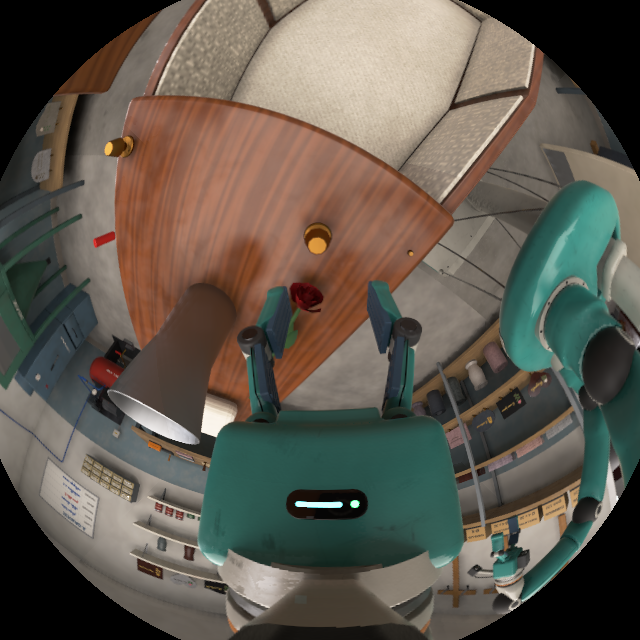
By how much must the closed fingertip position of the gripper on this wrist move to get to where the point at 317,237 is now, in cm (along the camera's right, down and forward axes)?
(-0.8, -7.7, 6.8)

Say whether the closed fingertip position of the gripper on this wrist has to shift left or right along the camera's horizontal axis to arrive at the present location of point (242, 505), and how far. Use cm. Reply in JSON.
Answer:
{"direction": "left", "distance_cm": 2.5}

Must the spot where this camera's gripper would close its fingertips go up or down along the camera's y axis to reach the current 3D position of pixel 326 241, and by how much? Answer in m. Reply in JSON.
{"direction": "up", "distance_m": 0.074}

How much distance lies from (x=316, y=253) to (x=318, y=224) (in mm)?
40

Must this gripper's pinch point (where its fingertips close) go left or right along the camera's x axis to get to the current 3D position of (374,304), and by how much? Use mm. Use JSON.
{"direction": "right", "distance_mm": 27}

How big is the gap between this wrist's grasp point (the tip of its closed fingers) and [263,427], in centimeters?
9.3

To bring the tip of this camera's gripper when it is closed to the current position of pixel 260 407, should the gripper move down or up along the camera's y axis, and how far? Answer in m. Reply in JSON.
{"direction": "down", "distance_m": 0.044}

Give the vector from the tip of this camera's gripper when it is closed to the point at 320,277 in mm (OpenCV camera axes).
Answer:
(-5, -49, 141)

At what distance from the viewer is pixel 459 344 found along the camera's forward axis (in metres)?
1.58

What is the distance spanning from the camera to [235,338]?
35.4 centimetres

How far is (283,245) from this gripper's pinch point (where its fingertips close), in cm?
14.9

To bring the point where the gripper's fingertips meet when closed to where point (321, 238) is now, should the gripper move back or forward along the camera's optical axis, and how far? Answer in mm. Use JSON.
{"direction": "forward", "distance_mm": 69}

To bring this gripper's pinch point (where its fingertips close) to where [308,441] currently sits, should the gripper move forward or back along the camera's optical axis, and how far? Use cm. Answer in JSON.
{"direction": "back", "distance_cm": 8.7}

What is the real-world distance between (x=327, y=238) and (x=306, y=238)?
0.074 ft

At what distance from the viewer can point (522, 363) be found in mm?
331

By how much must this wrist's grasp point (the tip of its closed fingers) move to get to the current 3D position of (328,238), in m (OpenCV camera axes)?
(0.004, -0.081, 0.080)

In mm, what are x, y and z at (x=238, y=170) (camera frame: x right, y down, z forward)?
(-92, -169, 183)

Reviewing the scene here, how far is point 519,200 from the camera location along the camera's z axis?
1.186 ft

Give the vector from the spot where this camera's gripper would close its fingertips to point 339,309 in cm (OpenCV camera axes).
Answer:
(2.3, -0.8, 17.5)

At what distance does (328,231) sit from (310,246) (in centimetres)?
3.8
